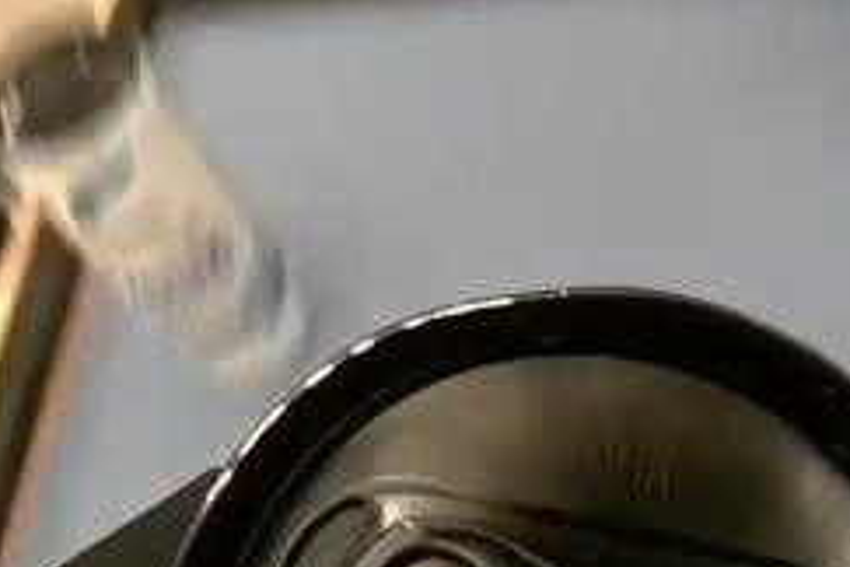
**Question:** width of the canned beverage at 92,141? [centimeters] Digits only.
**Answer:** 5.4

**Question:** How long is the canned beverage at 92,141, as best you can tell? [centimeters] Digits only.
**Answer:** 15.1

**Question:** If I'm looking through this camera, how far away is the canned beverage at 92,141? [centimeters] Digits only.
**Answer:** 34.0

